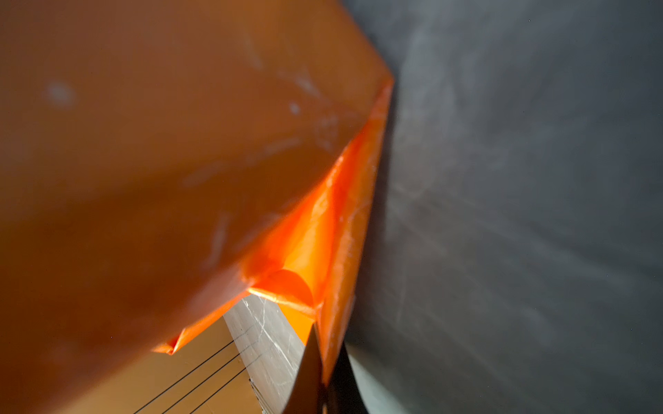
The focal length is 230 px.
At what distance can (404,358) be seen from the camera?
0.218 feet

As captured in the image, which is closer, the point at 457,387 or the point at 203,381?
the point at 457,387

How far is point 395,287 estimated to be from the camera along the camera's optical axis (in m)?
0.060

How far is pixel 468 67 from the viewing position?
0.033 m

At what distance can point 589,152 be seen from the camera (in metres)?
0.027

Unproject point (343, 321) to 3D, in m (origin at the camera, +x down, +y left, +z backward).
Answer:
(0.033, -0.006, -0.068)

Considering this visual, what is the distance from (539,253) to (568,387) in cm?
2.2

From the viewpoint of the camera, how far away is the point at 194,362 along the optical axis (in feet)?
1.826

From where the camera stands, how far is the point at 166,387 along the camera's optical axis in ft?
1.714

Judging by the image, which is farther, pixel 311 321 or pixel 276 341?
pixel 276 341

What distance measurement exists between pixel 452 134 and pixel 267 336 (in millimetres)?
228

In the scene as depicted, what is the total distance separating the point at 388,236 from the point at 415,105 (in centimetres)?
2.8

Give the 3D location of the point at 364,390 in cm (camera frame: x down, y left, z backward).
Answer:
(7.2, -1.6, -9.3)

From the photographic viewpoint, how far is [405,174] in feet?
0.152

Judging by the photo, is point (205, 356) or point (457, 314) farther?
point (205, 356)

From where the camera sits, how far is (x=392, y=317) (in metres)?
0.064

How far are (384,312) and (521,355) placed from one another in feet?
0.102
